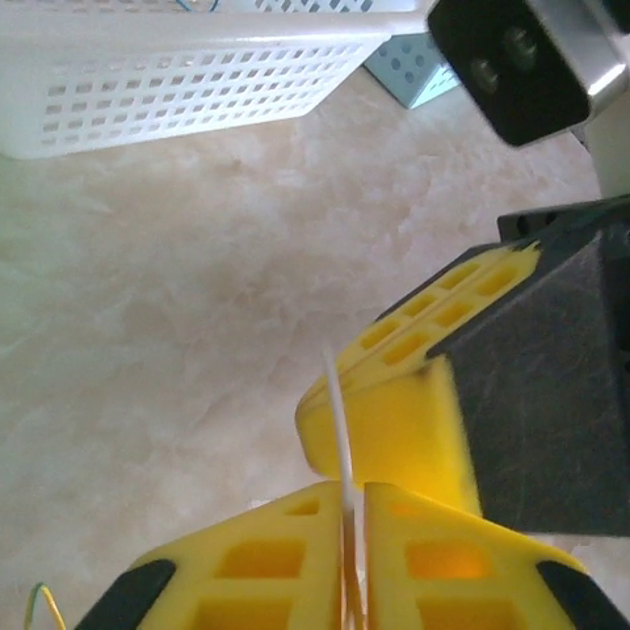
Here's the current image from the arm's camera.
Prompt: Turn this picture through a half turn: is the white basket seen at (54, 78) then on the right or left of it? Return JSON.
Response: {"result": "right"}

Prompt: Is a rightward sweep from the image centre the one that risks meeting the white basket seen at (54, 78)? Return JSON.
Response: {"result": "no"}

